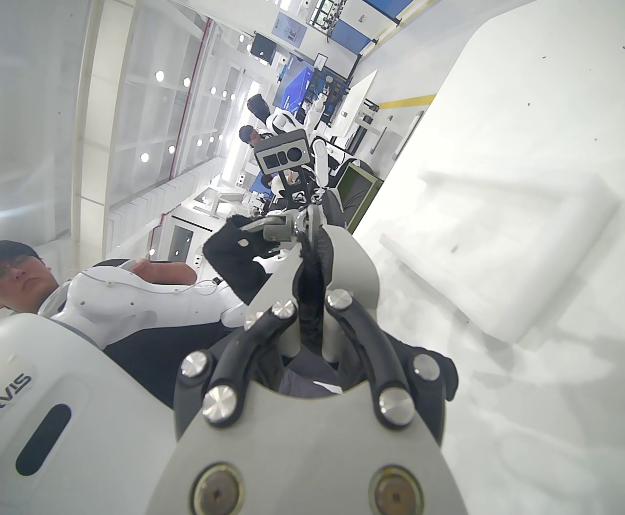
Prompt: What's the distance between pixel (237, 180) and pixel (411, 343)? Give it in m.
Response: about 6.23 meters

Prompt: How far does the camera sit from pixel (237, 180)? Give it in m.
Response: about 5.93 meters

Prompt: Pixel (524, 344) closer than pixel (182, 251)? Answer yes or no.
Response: yes

